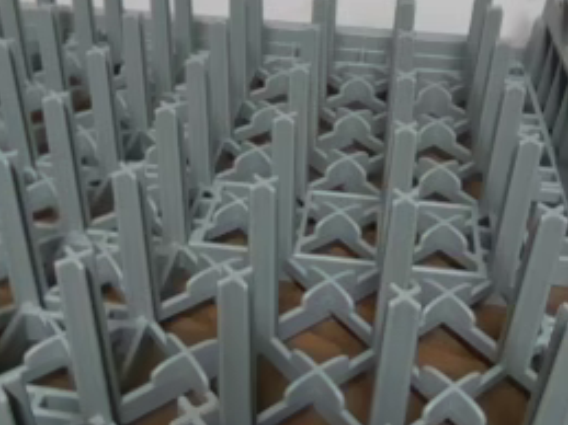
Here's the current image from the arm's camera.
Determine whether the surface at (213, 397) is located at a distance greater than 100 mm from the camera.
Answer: yes
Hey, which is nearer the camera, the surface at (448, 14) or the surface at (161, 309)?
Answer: the surface at (161, 309)
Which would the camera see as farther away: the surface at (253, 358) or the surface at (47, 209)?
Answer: the surface at (47, 209)
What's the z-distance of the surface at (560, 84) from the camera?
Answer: 438 mm
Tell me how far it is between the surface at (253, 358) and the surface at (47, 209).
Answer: 187 mm
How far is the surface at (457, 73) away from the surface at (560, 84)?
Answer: 99 mm
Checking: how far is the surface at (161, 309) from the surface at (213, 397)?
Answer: 58 mm
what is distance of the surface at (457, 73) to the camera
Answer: 524 mm
